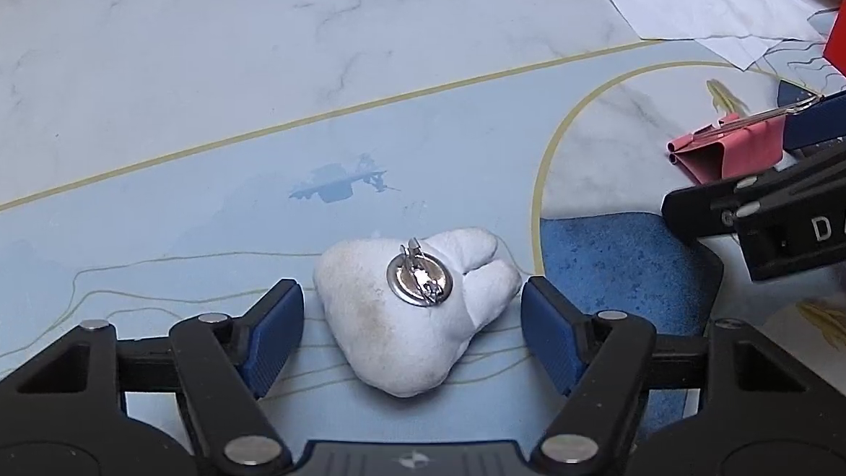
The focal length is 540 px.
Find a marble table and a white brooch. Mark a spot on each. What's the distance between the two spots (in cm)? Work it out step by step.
Marble table: pixel (245, 27), depth ~ 28.7 cm
White brooch: pixel (419, 316), depth ~ 13.6 cm
Gap across the image ~ 14.9 cm
Depth gap = 28.7 - 13.6 = 15.1 cm
Straight-line distance = sqrt(gap across the image**2 + depth gap**2) = sqrt(14.9**2 + 15.1**2) = 21.2 cm
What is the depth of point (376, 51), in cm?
26.7
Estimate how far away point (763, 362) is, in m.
0.076
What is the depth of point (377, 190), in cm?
20.2
